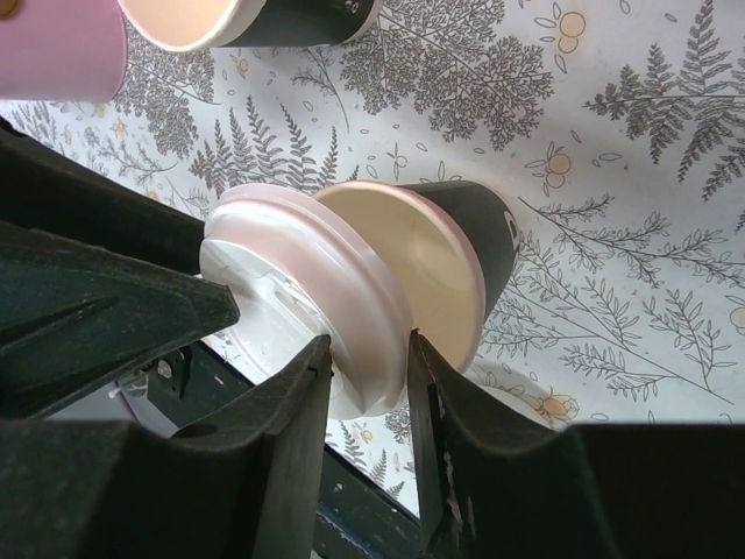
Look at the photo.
Compute the lateral displacement of the cup near 179,26 from the center of the fingertips.
=> left by 7.9 cm
what is distance of the lid near 304,276 to the camera
=> 13.1 cm
Distance from the jaw tips to the cup near 179,26 along the approach axis?
=> 12.0 cm
Quick one: lateral offset from the jaws to the lid near 304,276?
=> left by 1.8 cm
